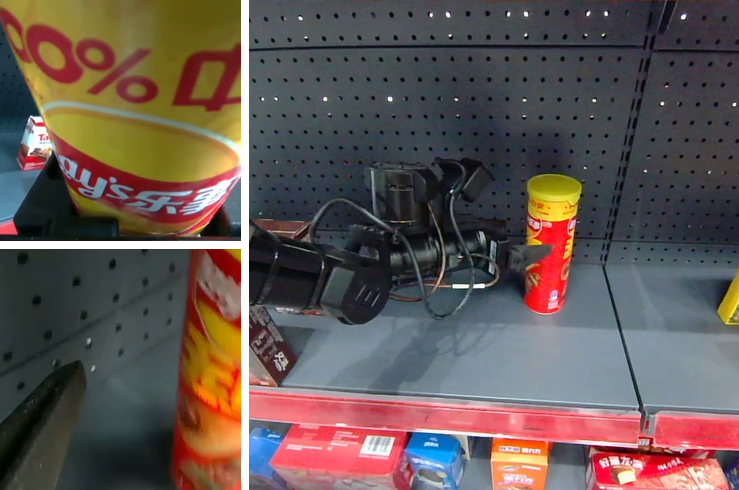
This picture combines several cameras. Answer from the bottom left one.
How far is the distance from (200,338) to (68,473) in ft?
0.45

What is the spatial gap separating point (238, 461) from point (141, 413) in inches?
4.04

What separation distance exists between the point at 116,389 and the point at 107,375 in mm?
13

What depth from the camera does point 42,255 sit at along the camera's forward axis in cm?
19.4

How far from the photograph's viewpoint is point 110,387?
0.880ft

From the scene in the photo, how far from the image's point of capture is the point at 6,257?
18.5 cm

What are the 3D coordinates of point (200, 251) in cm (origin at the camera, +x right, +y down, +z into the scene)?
(2.4, -3.5, 11.2)

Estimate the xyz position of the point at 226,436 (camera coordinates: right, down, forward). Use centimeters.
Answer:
(4.4, 2.8, 14.8)

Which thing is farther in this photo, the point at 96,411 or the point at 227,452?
the point at 96,411

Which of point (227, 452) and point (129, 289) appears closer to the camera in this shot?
point (227, 452)

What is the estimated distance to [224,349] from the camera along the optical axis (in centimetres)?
12.1

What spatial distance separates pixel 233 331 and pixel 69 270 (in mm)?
119

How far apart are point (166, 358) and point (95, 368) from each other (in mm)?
55

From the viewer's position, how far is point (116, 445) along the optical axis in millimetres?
239

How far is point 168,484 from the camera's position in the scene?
220 mm

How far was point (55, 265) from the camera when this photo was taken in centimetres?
20.2

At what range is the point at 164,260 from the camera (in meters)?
0.25

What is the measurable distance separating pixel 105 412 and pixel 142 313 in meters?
0.07

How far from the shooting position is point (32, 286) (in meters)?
0.20

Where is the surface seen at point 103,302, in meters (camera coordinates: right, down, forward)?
(-0.009, -0.040, 0.236)
